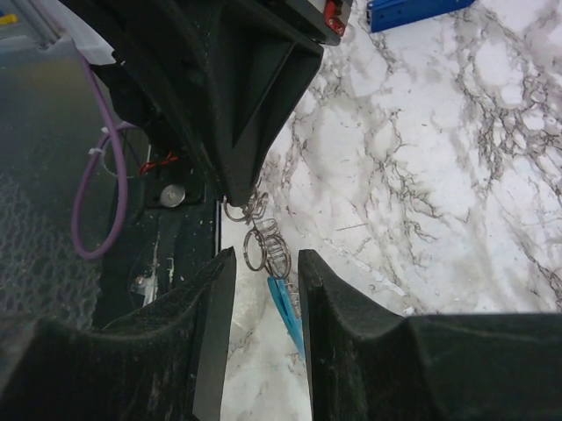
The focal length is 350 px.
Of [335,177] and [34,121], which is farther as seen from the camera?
[34,121]

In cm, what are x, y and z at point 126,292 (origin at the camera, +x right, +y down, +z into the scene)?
(-16.0, 8.3, 35.4)

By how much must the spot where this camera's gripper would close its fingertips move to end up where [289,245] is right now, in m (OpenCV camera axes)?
(0.014, 0.016, 0.207)

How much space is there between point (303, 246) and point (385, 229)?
3.36 inches

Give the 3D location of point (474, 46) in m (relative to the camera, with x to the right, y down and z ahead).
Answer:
(0.251, -0.218, 0.447)

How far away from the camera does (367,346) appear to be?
4.5 centimetres

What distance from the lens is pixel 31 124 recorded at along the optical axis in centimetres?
49.4

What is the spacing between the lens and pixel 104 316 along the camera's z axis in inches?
13.60

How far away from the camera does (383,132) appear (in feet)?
1.325

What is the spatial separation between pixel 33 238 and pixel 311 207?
1.071 feet

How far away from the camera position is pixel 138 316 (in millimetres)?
77

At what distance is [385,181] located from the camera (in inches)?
14.72

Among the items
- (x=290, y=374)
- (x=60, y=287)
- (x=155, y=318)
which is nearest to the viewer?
(x=155, y=318)

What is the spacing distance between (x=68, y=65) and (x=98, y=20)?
55.5 cm

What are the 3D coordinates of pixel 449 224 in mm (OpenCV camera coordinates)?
(166, 13, 342)

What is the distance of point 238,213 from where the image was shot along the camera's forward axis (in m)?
0.382

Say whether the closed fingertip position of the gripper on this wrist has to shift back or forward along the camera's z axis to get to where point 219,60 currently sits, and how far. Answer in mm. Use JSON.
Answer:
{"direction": "back", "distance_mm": 30}

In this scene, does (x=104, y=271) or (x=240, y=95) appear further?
(x=104, y=271)

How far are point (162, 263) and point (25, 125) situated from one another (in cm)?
33.0

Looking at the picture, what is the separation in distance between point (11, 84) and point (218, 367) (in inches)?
25.67

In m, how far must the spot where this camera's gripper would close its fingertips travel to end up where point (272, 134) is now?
0.055

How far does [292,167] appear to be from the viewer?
0.399m

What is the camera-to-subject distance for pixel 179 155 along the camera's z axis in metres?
0.421

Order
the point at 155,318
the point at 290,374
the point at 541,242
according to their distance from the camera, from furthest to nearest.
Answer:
the point at 541,242 > the point at 290,374 > the point at 155,318

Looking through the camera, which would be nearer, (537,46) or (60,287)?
(60,287)

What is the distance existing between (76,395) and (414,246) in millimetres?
335

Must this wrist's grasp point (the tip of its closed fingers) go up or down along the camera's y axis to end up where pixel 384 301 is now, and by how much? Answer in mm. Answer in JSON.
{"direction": "down", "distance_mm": 64}
